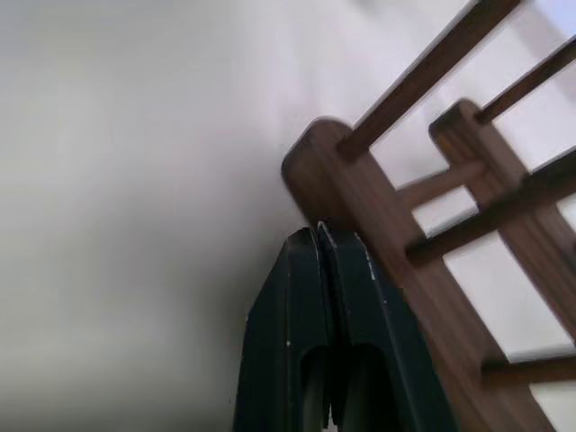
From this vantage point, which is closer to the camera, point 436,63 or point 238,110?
point 436,63

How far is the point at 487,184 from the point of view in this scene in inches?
6.88

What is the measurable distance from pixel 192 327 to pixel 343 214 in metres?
0.052

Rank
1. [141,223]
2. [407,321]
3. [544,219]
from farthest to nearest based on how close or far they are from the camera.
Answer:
[544,219], [141,223], [407,321]

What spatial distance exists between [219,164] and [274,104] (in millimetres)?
42

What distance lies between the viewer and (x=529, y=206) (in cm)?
7.4

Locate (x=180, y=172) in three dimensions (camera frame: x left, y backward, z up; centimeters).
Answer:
(3.0, -10.5, 1.3)

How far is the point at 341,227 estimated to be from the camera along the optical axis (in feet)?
0.353

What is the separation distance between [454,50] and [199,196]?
0.245ft

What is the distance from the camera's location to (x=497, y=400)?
100 mm

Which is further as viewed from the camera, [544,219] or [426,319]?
[544,219]

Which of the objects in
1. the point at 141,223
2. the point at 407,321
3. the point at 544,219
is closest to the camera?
the point at 407,321

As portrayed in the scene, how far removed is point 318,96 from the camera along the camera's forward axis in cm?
15.4

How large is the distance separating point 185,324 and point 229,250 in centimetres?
2.4

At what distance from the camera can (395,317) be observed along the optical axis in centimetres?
6.3

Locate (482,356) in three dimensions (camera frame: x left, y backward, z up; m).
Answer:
(-0.059, -0.104, -0.042)

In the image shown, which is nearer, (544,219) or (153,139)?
(153,139)

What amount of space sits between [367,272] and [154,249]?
0.055 metres

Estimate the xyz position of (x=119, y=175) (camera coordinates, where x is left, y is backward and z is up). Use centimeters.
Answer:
(4.5, -9.6, 1.1)

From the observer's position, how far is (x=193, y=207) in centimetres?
10.2

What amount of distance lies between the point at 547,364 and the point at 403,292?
38 millimetres

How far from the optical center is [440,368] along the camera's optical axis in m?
0.097

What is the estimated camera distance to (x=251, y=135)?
0.126m
